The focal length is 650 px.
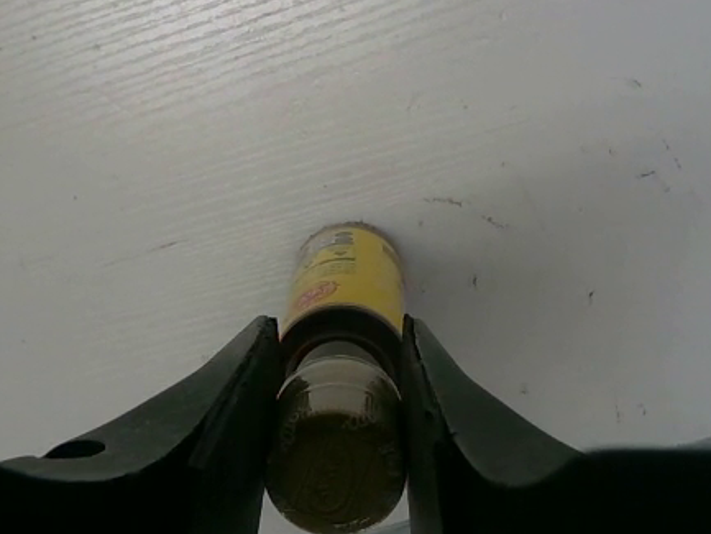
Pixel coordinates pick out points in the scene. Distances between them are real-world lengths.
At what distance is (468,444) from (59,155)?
0.762 feet

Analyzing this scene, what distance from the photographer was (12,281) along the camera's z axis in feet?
0.89

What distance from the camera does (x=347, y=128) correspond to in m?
0.26

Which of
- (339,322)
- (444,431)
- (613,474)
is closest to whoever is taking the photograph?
(613,474)

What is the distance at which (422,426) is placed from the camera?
106 millimetres

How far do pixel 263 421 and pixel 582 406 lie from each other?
201 mm

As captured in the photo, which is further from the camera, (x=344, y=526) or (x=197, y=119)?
(x=197, y=119)

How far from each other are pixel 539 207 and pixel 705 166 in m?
0.07

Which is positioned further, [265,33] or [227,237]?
[227,237]

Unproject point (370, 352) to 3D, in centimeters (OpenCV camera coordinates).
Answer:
(0.4, 2.0, 15.1)

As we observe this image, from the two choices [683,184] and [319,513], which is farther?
[683,184]

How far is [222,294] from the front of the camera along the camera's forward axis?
273 millimetres

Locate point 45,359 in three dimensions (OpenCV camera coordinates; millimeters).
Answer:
(-134, 40, 279)

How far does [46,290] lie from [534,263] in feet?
0.67

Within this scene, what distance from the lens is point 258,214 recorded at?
264 millimetres

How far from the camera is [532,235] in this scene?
26.8 cm

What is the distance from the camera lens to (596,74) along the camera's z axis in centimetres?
25.1

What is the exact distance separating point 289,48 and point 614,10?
127 millimetres

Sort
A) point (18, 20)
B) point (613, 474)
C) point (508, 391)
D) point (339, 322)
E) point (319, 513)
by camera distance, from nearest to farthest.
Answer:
1. point (613, 474)
2. point (319, 513)
3. point (339, 322)
4. point (18, 20)
5. point (508, 391)

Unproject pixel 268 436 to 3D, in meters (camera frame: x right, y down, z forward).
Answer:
(-0.018, 0.034, 0.130)

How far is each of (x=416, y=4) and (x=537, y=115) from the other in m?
0.07

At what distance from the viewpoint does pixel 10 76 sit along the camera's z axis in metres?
0.25

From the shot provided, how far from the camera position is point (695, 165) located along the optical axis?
26.1 centimetres
